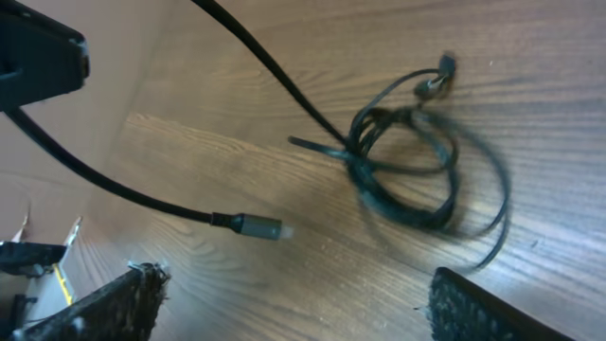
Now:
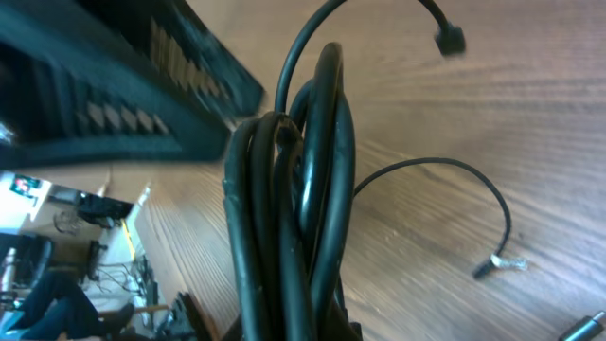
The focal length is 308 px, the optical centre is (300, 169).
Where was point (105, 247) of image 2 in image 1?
[34, 300]
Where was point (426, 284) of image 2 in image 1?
[362, 285]
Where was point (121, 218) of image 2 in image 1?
[53, 263]
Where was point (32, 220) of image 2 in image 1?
out of view
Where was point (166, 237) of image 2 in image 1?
[101, 277]
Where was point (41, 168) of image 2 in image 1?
moved
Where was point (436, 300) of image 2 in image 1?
[371, 299]
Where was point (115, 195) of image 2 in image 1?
[37, 239]
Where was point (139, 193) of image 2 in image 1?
[67, 233]
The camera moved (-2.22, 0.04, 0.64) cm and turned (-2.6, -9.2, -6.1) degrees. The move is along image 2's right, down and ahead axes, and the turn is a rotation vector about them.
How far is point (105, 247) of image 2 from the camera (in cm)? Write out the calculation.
Match in image 1: (34, 300)
Lens distortion: small
With the camera's turn undone = (34, 300) rotated by (2.6, 9.2, 6.1) degrees = (104, 247)
Disparity in x = 104 - 105 = -1 px, too small to triangulate
Depth: about 353.4 cm
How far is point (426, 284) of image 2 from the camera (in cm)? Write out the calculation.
Match in image 1: (362, 285)
Lens distortion: small
With the camera's turn undone = (362, 285) rotated by (2.6, 9.2, 6.1) degrees = (401, 283)
Disparity in x = 401 - 426 = -25 px
Pixels from centre = 401 - 300 = 101 px
Depth = (focal length * move right - pixels from centre * move ahead) / disparity = (308 * (-2.22) - 101 * 0.64) / (-25) = (-683.76 - 64.64) / (-25) = -748.4 / (-25) = 29.9 cm
